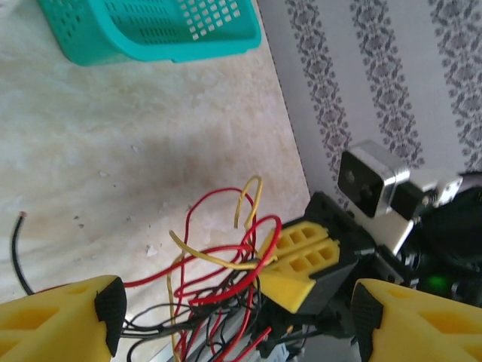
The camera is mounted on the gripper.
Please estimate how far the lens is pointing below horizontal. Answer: approximately 35 deg
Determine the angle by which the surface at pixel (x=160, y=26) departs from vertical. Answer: approximately 89 deg
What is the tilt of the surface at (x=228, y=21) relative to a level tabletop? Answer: approximately 79 deg
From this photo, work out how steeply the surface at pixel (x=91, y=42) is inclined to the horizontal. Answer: approximately 72 deg
